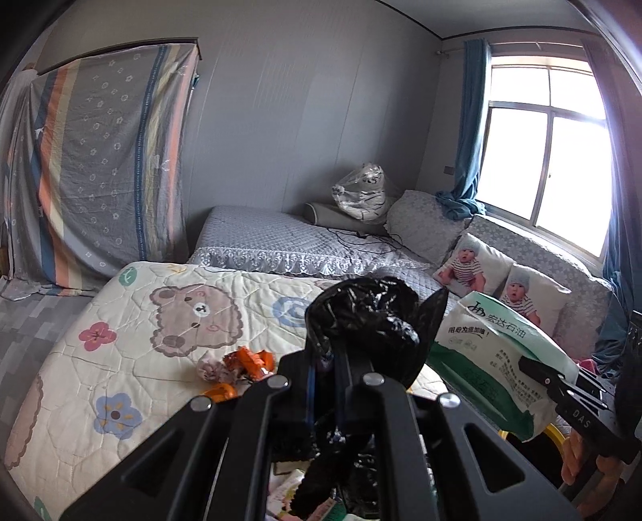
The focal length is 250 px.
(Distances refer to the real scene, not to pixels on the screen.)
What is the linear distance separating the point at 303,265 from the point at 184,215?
123.1 cm

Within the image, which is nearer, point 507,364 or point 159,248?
point 507,364

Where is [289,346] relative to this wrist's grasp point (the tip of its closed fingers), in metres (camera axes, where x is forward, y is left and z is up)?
(0.295, 0.058, -0.097)

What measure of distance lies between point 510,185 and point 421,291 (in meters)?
1.419

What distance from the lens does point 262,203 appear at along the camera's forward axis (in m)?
1.959

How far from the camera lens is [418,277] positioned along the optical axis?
1.293 meters

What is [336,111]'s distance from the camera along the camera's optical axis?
5.875ft

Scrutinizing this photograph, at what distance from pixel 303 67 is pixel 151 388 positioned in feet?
7.337

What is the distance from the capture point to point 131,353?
298mm

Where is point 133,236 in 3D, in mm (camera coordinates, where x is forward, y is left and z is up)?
(1188, 1166, 228)

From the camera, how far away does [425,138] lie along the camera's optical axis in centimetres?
216.8

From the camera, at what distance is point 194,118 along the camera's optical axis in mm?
1425

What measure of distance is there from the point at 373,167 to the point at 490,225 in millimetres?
1013

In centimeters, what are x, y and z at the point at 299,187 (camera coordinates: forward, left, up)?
(201.2, 18.6, 73.1)

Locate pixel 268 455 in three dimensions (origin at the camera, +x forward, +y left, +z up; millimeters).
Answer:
(52, 14, -49)

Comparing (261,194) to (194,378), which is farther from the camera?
(261,194)

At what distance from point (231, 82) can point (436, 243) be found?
2.006 m

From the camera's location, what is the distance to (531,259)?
3.435 ft

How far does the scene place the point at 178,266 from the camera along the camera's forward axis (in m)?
0.583

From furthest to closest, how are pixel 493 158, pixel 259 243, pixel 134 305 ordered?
pixel 493 158 → pixel 259 243 → pixel 134 305

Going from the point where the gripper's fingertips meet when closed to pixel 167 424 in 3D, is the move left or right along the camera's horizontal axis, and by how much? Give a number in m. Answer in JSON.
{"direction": "left", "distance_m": 0.045}

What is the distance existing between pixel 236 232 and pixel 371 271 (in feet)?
2.583

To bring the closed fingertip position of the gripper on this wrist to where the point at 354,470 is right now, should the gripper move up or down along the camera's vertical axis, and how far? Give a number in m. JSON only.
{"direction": "down", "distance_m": 0.042}

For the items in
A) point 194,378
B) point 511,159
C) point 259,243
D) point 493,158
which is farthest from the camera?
point 493,158

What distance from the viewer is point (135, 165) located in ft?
3.360

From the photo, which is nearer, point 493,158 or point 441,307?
point 441,307

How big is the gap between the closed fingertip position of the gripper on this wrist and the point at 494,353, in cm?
16.4
